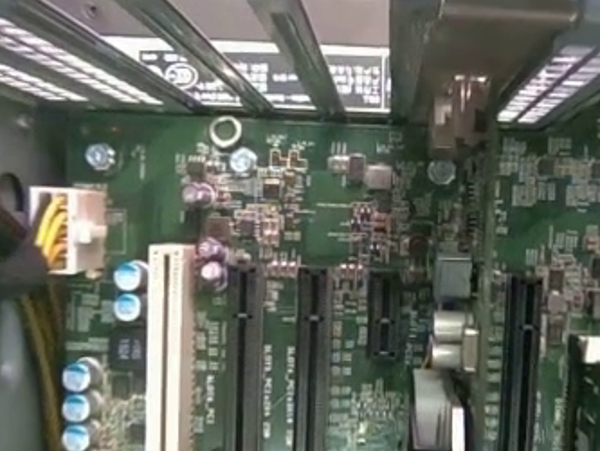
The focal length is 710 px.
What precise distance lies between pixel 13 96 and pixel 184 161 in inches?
1.84

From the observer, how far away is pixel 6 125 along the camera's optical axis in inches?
8.04

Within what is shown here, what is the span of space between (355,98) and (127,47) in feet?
0.198

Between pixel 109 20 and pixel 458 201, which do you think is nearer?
pixel 109 20

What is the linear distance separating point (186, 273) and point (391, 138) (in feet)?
0.233

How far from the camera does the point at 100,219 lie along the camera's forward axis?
0.706 ft

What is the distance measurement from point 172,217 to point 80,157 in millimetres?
32

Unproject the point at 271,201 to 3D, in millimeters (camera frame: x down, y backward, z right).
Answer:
(-7, -214, -8)

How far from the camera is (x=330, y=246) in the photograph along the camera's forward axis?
8.34 inches

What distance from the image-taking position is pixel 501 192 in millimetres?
206

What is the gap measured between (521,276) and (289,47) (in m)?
0.106

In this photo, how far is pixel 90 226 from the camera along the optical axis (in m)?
0.206

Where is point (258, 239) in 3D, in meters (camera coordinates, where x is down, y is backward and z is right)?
(0.004, -0.214, -0.012)

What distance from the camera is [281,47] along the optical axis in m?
0.137

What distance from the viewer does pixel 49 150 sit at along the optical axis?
224 millimetres

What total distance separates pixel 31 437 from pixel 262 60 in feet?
0.445

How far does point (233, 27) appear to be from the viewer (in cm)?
12.8

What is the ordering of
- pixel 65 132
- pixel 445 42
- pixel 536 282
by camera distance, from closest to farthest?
pixel 445 42
pixel 536 282
pixel 65 132

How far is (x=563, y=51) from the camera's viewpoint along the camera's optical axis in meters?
0.114

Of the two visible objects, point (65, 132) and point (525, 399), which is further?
point (65, 132)

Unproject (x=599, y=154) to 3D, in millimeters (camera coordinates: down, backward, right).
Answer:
(-21, -202, 88)

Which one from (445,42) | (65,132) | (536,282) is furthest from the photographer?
(65,132)
